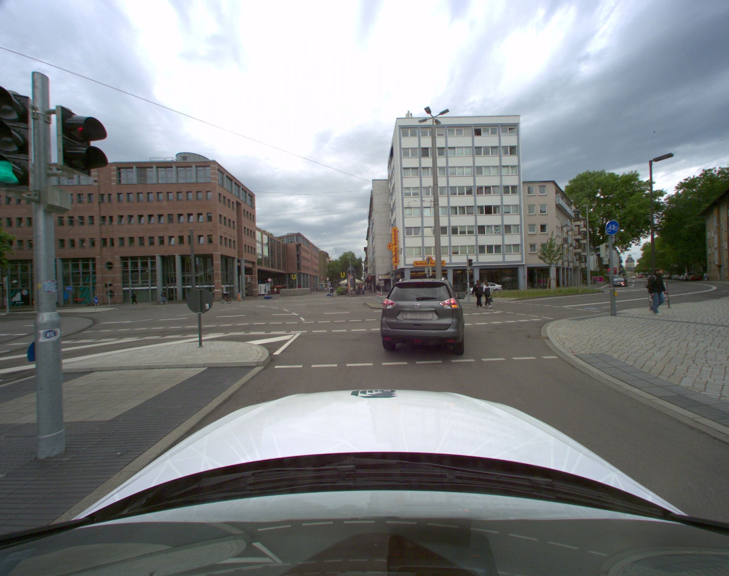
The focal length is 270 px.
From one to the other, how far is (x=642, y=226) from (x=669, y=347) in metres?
78.5

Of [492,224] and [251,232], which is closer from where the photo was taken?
[492,224]

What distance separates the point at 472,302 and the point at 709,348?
15.5 metres

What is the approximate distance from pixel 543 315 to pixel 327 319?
10.0 metres

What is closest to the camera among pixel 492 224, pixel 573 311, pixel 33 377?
pixel 33 377

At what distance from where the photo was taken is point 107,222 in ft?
129

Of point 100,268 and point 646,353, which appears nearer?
point 646,353

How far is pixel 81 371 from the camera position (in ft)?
16.7

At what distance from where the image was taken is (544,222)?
39.6m

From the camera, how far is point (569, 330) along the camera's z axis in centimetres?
851

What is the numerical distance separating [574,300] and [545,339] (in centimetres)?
1488

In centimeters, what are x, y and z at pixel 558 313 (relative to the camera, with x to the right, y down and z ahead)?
(927, 129, 1336)

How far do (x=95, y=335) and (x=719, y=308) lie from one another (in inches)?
992

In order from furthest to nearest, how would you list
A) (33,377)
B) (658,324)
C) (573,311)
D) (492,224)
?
1. (492,224)
2. (573,311)
3. (658,324)
4. (33,377)

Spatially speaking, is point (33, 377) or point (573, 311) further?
point (573, 311)

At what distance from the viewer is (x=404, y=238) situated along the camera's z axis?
127 ft

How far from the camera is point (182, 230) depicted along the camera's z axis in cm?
3928

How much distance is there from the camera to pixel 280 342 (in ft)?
25.1

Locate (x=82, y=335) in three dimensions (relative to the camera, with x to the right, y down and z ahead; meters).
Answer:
(-11.07, 1.85, 10.50)

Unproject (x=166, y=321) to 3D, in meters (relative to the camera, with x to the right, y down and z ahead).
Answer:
(-10.60, 1.81, 14.20)

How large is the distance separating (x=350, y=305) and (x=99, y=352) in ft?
58.8

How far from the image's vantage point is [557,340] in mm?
7268

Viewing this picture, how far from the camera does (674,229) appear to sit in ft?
196
